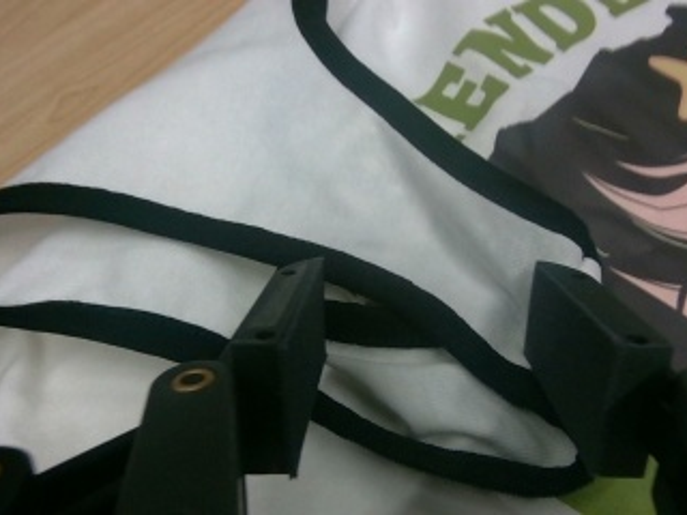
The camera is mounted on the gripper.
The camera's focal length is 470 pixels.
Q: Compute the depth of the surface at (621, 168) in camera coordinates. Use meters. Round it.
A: Close to 0.12 m.
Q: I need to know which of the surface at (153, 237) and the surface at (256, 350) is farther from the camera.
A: It's the surface at (153, 237).
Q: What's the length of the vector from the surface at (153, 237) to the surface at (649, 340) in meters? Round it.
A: approx 0.11 m
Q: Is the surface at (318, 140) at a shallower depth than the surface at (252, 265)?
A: No.
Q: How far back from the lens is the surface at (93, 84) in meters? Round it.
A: Approximately 0.19 m.
